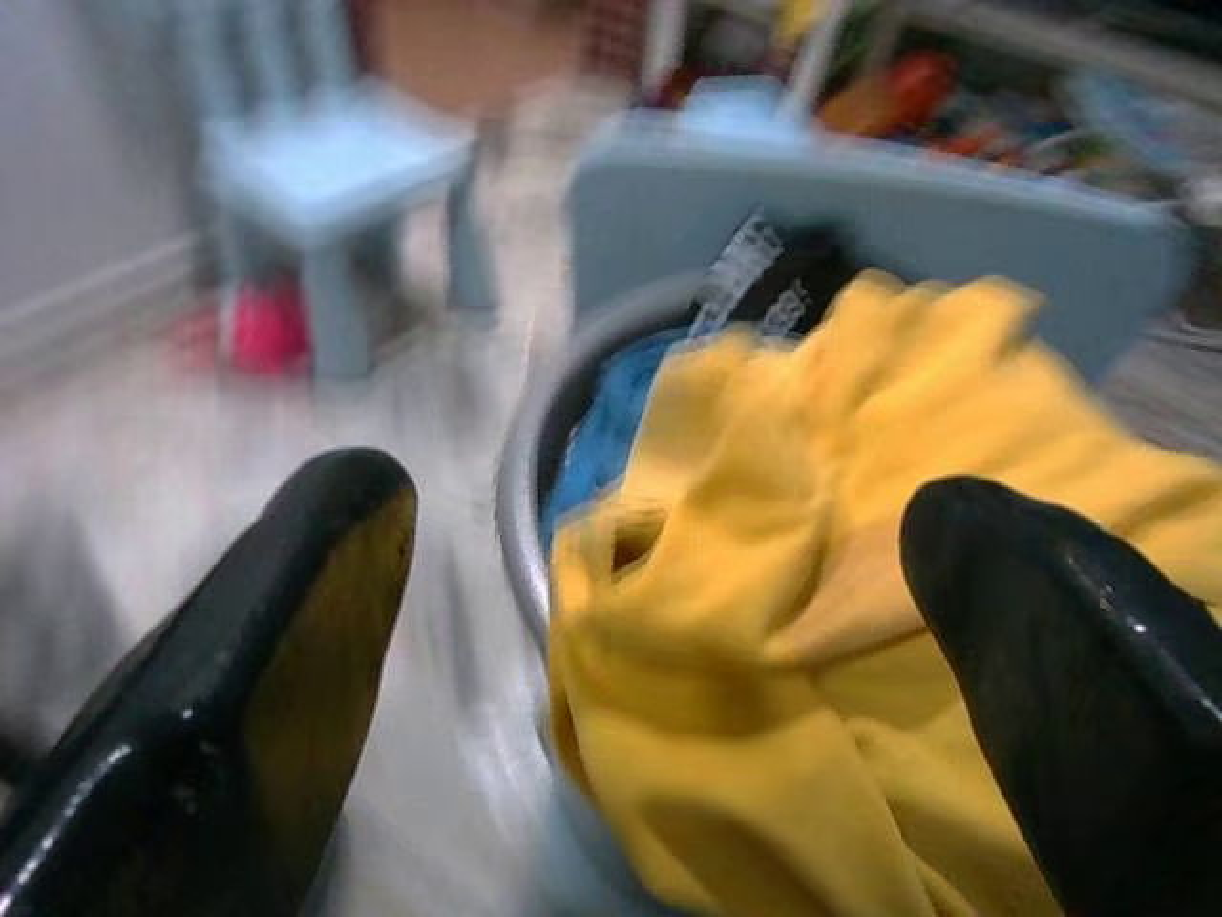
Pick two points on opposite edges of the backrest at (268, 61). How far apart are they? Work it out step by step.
True size ~ 25.1 cm
Endpoints: (180, 61), (354, 61)
Size in pixels = 354 - 180 = 174 px
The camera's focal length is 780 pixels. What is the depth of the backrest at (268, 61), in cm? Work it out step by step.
Distance = focal length * true size / size in pixels = 780 * 25.1 / 174 = 112.5 cm
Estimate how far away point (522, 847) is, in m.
0.79
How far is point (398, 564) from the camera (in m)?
0.10
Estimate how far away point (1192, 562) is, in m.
0.22
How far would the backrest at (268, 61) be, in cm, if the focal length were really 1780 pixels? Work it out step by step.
Distance = focal length * true size / size in pixels = 1780 * 25.1 / 174 = 256.8 cm
